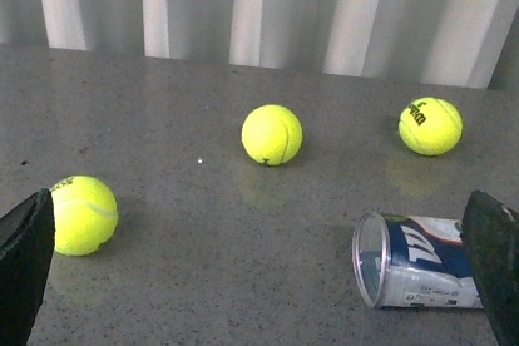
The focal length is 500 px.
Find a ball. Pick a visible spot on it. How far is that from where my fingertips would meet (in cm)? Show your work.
Where the fingertips would meet: pixel (252, 212), depth ~ 10.2 cm
Ball: pixel (272, 133), depth ~ 53.0 cm
Forward = object depth - fingertip depth = 53.0 - 10.2 = 42.8 cm
Right of the fingertips ~ 5.9 cm
Down from the fingertips ~ 0.7 cm
Straight-line distance = sqrt(forward**2 + right**2 + down**2) = sqrt(42.8**2 + 5.9**2 + 0.7**2) = 43.2 cm
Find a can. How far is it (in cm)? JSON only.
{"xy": [411, 261], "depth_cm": 36.6}
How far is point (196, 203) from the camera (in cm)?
50.2
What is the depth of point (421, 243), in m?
0.373
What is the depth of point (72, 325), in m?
0.376
